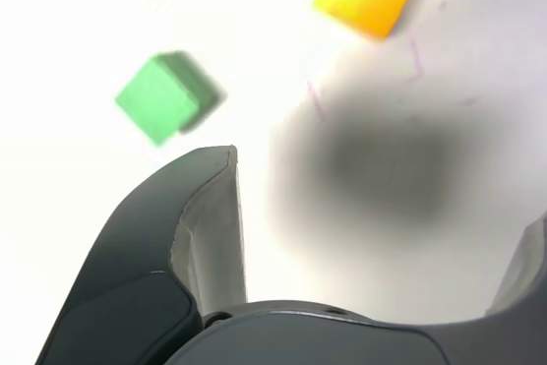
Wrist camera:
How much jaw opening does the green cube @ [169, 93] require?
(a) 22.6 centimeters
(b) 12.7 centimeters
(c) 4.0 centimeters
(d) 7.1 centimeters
c
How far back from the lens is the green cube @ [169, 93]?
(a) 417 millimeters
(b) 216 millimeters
b
